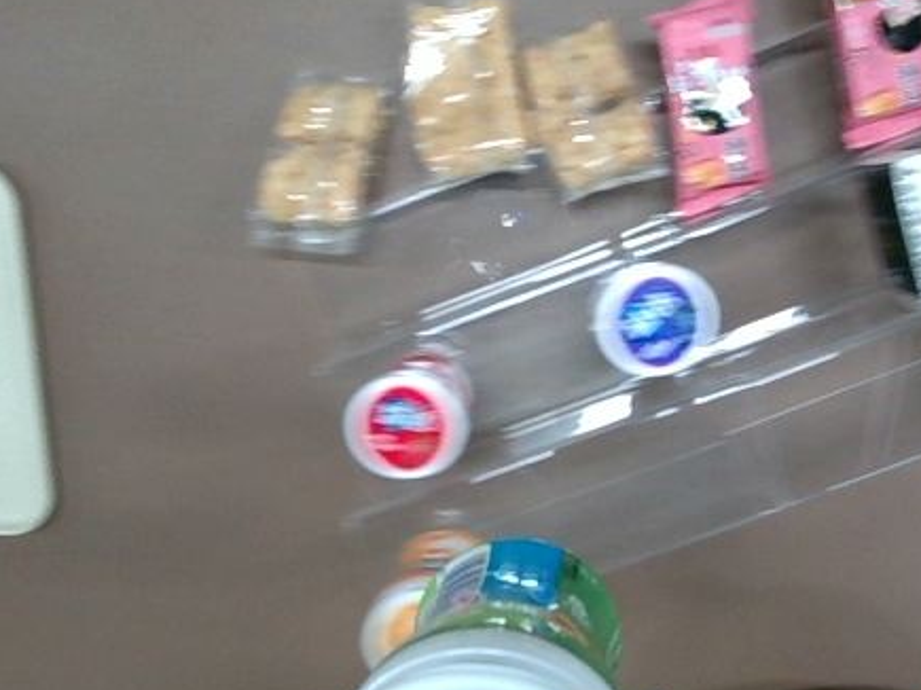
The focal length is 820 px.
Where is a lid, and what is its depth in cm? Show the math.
Position in the image: (657, 314)
Endpoints: (593, 318), (718, 318)
Size in the image = 718 - 593 = 125 px
Physical size ≈ 6.1 cm
Depth = focal length · physical size / size in the image = 820 · 6.1 / 125 = 40.0 cm
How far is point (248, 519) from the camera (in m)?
0.60
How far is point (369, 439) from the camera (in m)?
0.41
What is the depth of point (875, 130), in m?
0.48
